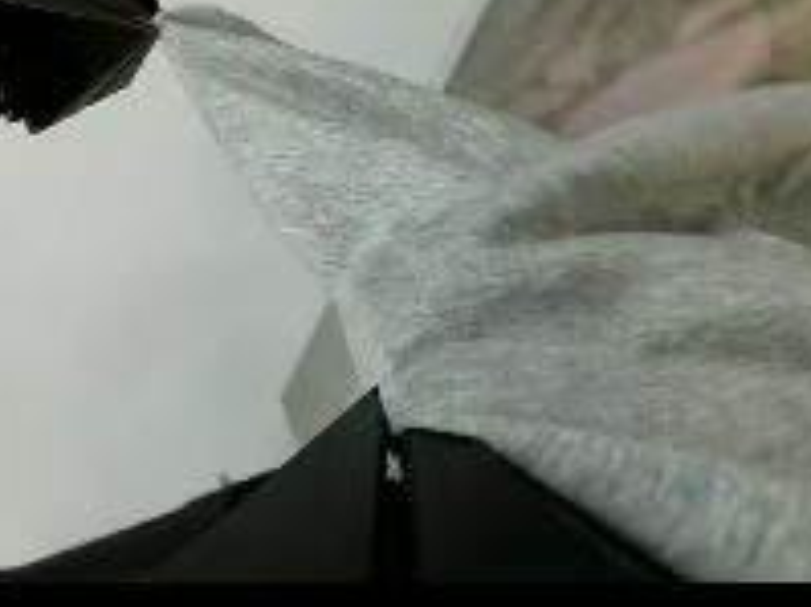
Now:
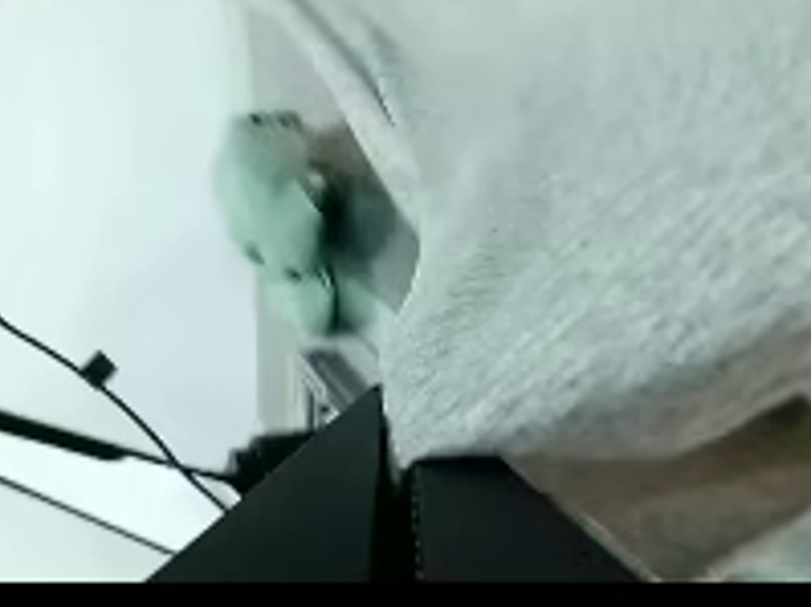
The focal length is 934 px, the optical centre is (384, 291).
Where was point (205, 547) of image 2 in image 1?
on the gripper
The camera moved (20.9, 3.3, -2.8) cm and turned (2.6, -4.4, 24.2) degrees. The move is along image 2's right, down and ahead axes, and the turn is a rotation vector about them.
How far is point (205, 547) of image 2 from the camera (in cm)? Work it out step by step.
Match in image 1: it moves with the camera, so can't triangulate
Depth: about 14.2 cm
